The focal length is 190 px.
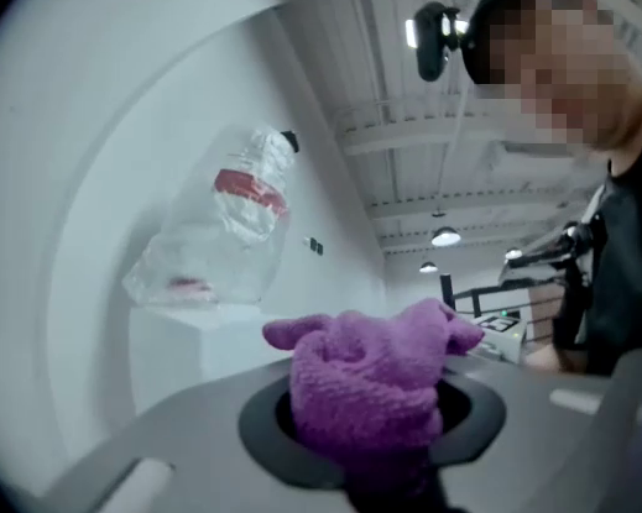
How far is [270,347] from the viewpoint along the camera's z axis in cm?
30.8

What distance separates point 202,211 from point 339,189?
80.82 inches

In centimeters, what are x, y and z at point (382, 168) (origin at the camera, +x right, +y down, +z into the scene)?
(97.4, -145.3, 276.7)

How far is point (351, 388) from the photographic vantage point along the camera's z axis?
0.193 feet

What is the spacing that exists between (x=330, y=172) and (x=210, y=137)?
1.462 metres

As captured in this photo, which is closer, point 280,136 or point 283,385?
point 283,385

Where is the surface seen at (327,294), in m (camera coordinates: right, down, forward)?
(0.049, 0.329, 1.583)

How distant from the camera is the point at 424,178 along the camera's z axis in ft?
9.221

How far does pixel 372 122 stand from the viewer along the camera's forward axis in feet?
6.612

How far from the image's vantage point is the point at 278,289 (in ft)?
3.406

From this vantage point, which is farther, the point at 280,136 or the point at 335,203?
the point at 335,203

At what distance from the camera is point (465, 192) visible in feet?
9.343

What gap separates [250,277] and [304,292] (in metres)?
0.927

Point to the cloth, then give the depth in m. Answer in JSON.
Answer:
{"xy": [366, 388], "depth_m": 0.058}

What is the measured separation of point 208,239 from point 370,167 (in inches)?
119.13

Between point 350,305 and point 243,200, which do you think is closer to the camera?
point 243,200

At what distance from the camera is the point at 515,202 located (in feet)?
7.777

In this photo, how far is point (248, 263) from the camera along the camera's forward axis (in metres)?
0.362
